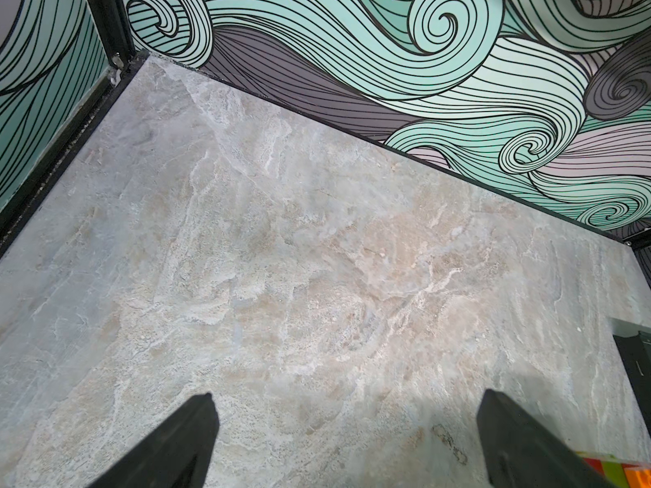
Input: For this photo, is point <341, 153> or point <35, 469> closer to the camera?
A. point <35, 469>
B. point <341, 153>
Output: A
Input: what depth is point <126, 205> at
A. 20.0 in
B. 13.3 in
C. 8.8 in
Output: B
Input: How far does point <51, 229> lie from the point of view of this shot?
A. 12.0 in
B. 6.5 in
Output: A
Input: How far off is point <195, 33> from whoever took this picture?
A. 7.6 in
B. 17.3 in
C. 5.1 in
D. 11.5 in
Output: B
